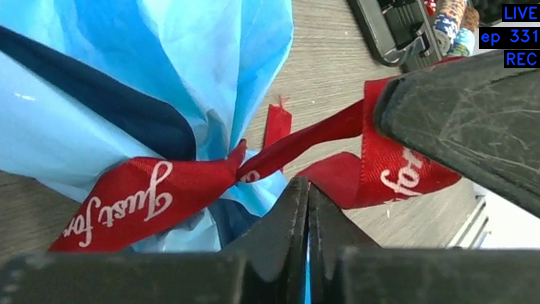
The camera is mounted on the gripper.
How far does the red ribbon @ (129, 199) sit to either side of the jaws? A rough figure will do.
Left by 5 cm.

